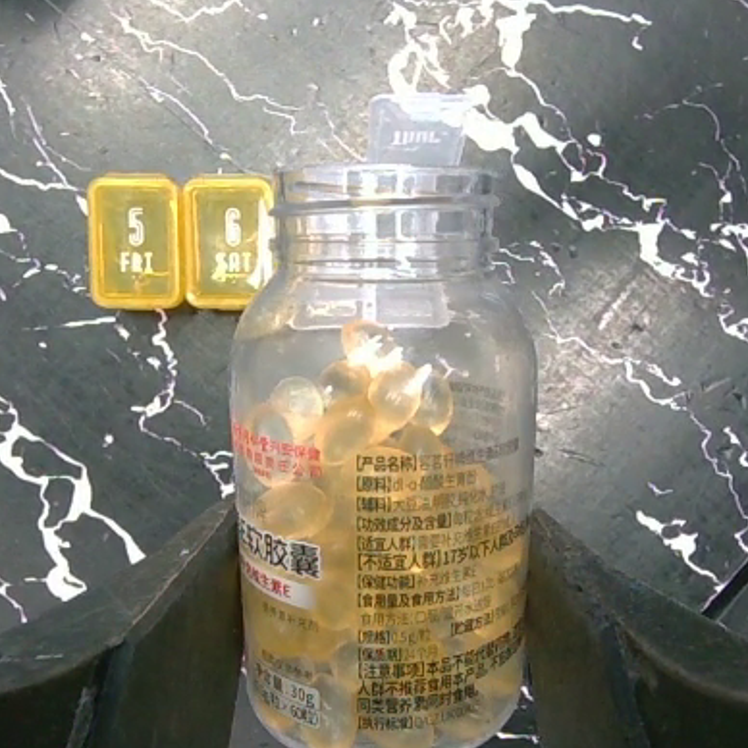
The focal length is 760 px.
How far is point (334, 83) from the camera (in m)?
0.255
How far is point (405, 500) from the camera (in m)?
0.108
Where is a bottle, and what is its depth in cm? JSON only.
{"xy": [384, 386], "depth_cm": 10.6}
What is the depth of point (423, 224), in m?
0.107
